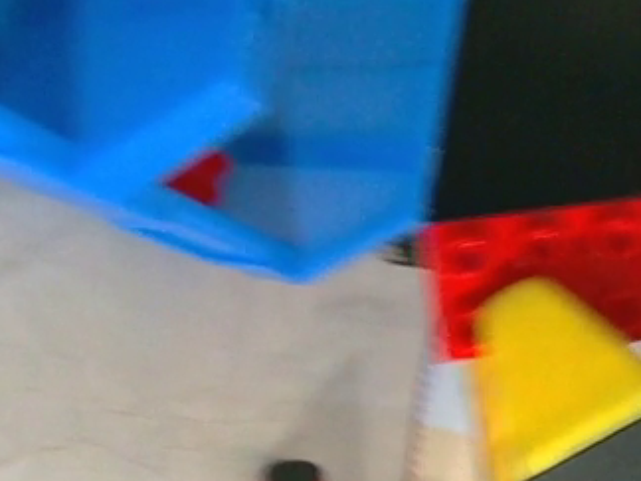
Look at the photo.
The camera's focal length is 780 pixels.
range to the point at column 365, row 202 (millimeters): 378
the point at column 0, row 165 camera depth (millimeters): 246
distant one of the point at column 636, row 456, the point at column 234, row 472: point at column 234, row 472
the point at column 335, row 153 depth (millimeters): 393
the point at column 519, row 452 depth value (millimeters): 151
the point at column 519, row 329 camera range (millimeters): 163
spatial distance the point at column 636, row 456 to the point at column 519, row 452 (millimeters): 22
